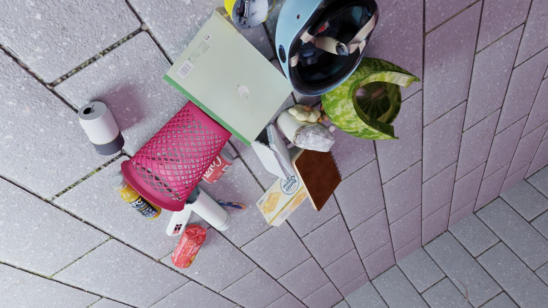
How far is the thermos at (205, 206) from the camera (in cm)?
123.1
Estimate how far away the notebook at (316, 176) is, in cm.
128.3
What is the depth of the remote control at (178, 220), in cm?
123.6
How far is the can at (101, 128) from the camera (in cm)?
84.5
